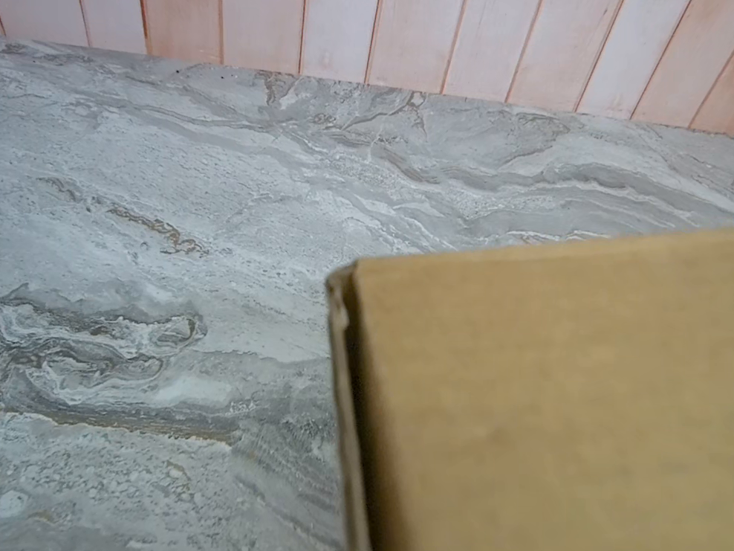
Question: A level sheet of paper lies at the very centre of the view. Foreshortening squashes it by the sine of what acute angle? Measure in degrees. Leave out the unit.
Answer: 44

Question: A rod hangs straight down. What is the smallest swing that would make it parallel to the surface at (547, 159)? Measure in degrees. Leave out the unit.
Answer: 90

